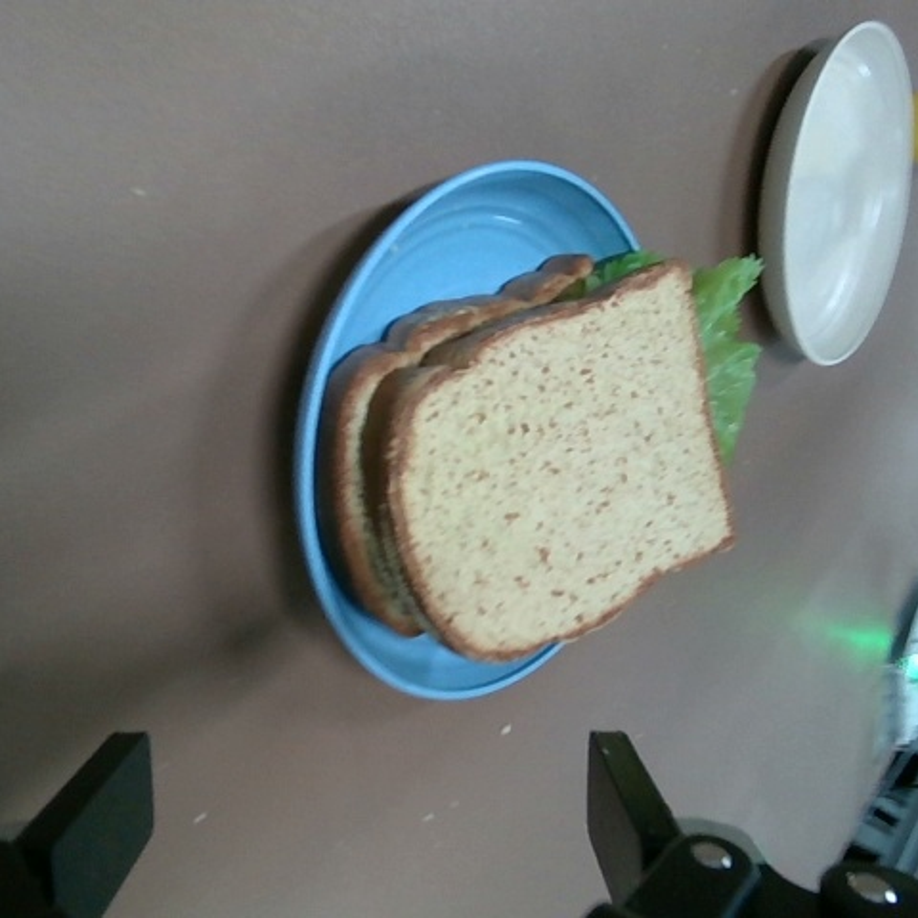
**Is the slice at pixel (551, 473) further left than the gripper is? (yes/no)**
no

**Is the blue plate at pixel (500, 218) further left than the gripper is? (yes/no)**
no

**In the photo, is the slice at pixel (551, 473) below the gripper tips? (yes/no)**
no

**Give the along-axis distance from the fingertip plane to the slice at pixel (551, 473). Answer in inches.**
3.5 inches

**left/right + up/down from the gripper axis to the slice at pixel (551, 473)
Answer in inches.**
right by 2.1 inches and up by 2.1 inches

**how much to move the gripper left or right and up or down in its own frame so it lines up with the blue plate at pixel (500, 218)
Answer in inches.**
right by 1.5 inches and up by 5.6 inches

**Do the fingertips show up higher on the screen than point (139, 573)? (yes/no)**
no

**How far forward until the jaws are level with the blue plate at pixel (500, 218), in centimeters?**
11.3 centimeters

